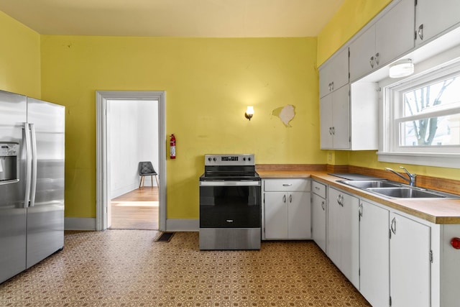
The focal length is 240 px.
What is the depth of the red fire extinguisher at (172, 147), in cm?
337.5
